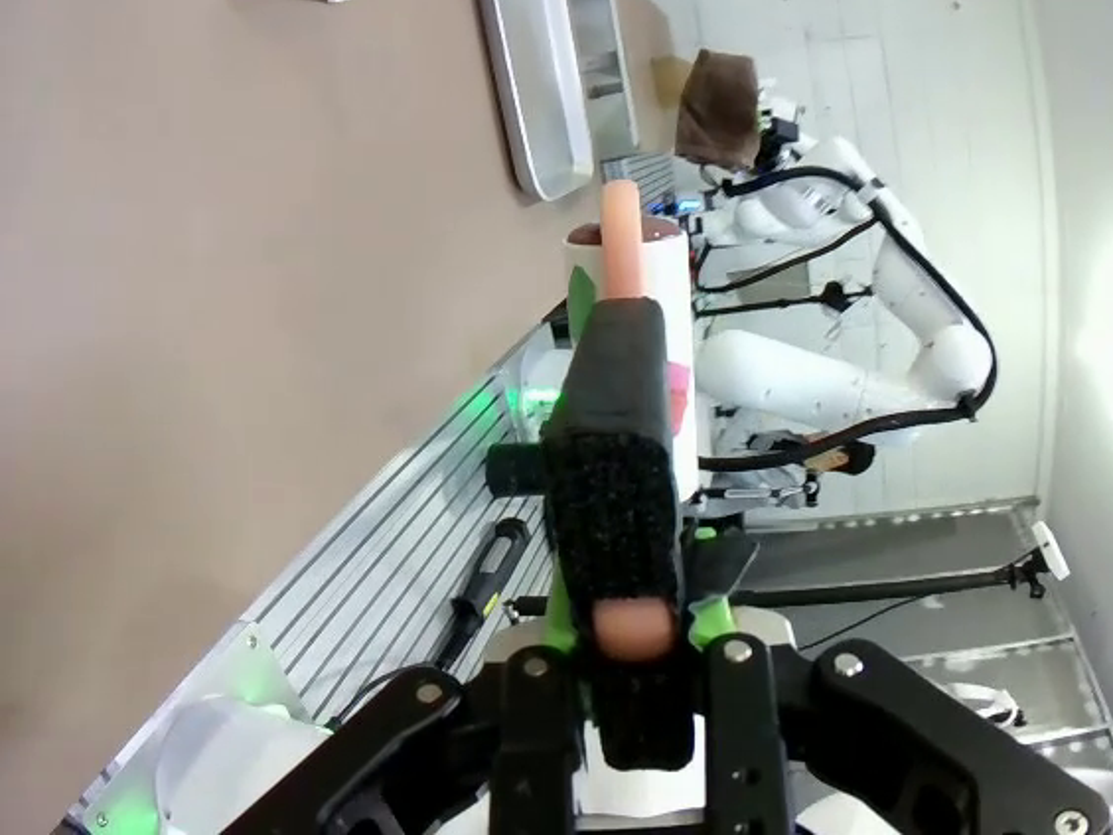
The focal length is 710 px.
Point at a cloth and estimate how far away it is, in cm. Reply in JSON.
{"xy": [717, 125], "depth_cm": 90.8}
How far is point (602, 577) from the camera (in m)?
0.108
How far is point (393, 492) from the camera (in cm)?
74.3
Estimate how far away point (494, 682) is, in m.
0.106
